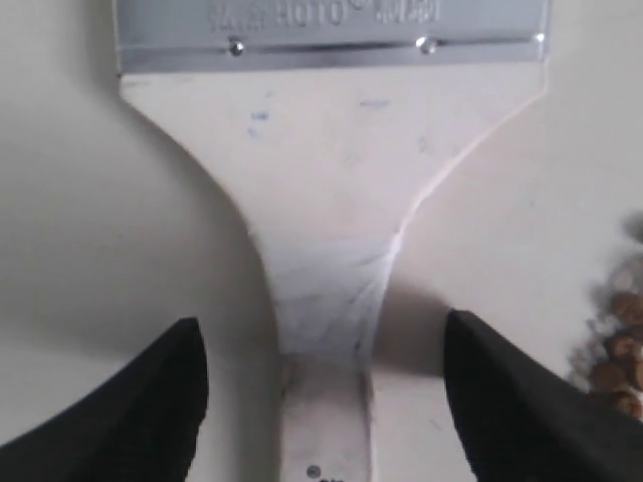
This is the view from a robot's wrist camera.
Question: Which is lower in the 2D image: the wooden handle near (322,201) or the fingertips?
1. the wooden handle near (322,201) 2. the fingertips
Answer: 2

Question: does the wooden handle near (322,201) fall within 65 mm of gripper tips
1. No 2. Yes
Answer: 2

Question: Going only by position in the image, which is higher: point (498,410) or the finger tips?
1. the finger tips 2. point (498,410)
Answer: 1

